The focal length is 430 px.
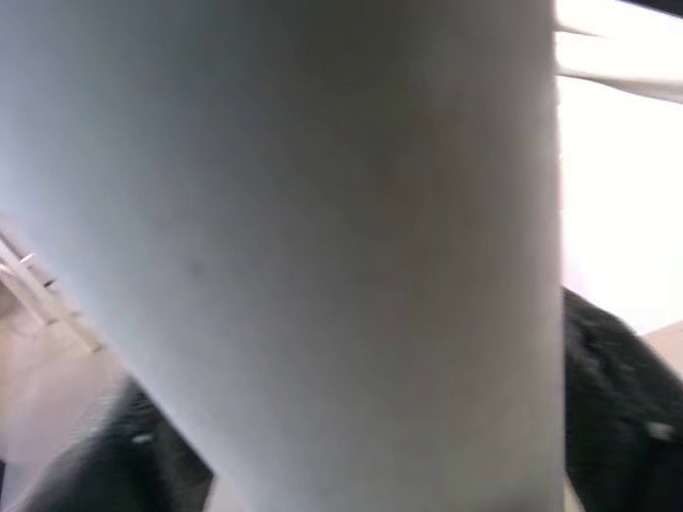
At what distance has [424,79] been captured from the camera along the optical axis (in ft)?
0.136

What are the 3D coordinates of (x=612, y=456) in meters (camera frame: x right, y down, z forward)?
(0.038, 0.028, 0.061)

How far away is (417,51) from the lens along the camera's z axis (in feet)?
0.133

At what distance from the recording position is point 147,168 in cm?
4.4

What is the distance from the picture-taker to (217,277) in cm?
4.9

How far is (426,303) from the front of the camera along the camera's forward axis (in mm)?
50

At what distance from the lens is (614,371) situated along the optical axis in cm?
6.1

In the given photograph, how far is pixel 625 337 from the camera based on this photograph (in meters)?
0.065

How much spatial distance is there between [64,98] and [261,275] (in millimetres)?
26

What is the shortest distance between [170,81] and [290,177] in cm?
1.4

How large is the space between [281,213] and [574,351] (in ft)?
0.162

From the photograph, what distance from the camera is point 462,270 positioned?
0.049m

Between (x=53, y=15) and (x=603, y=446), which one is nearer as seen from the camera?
(x=53, y=15)

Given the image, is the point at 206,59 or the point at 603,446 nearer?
the point at 206,59

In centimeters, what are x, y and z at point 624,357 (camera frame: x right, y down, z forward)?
(4.1, 1.5, 6.2)

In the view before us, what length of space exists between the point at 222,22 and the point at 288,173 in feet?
0.048

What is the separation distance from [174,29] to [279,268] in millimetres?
25

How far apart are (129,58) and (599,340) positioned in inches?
2.79

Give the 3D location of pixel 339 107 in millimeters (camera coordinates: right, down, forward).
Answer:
(0, -14, 41)

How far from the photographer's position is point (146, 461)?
0.192 ft
